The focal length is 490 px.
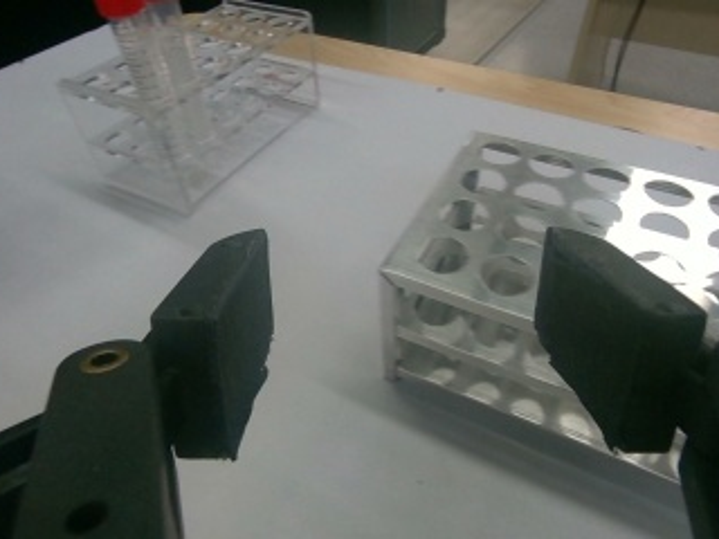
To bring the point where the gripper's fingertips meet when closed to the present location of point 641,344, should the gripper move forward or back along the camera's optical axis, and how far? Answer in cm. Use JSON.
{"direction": "back", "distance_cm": 3.9}

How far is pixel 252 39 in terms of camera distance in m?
0.329

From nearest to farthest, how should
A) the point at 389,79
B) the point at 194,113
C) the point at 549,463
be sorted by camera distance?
1. the point at 549,463
2. the point at 194,113
3. the point at 389,79

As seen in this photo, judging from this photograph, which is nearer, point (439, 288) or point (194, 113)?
point (439, 288)

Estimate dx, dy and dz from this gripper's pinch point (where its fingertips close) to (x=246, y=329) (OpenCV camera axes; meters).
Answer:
(-0.032, 0.002, -0.024)

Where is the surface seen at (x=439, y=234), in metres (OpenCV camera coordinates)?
(0.030, -0.013, 0.180)

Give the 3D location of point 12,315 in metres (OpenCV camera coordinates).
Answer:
(-0.184, 0.025, 0.261)

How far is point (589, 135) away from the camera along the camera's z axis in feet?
1.162

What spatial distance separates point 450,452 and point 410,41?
1.797 metres

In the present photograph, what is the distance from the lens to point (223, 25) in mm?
349

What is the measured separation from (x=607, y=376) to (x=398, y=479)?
0.131 m

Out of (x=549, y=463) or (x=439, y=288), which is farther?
(x=549, y=463)

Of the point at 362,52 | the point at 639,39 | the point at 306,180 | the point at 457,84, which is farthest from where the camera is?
the point at 639,39

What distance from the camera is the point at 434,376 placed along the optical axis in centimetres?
21.2

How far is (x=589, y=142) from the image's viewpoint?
348mm

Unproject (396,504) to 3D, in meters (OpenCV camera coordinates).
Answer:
(0.014, 0.090, 0.186)

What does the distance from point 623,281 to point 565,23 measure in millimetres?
2652

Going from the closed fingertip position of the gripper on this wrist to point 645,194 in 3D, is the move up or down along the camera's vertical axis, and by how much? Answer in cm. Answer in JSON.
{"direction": "up", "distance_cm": 4.1}

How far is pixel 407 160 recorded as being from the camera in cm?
34.3

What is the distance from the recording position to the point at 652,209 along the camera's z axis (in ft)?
0.602

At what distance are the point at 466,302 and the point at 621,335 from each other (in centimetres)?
8.4

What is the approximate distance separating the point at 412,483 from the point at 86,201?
27.8cm

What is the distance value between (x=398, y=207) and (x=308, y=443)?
0.522 ft

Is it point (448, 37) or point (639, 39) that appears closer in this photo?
point (639, 39)

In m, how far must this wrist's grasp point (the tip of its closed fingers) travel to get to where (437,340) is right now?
0.079

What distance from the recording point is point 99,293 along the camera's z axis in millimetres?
270

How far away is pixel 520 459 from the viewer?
195 millimetres
